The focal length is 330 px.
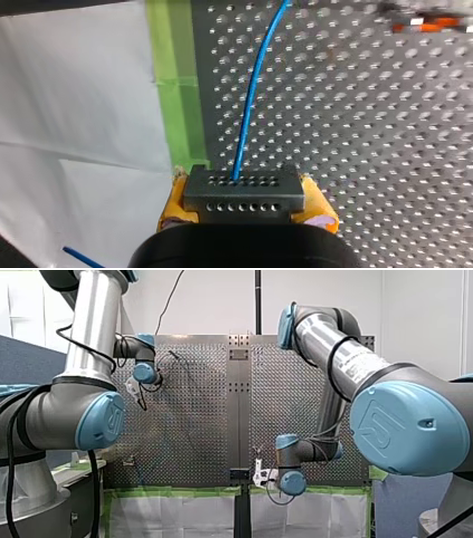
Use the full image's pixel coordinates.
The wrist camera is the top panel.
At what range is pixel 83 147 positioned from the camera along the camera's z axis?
1.541ft

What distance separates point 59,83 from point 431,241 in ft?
1.595

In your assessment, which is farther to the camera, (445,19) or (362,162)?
(362,162)

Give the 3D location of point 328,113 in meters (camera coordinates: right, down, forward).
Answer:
(0.094, -0.031, 0.351)

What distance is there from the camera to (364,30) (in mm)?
311

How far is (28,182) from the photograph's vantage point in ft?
1.767

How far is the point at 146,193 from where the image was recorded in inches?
18.37

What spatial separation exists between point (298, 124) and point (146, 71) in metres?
0.183

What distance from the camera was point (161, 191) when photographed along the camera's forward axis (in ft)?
1.496

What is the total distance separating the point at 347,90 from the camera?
33.6 cm

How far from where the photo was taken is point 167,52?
0.371 metres

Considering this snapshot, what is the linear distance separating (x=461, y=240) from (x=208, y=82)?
328mm

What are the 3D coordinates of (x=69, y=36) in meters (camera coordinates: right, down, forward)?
(-0.199, -0.126, 0.398)

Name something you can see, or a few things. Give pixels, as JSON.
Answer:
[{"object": "blue cable", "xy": [249, 105]}, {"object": "black multi-hole connector", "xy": [243, 188]}]

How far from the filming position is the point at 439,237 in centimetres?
37.4

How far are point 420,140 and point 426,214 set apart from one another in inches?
3.48

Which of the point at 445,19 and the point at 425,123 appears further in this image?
the point at 425,123

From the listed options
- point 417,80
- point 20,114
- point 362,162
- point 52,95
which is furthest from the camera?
point 20,114
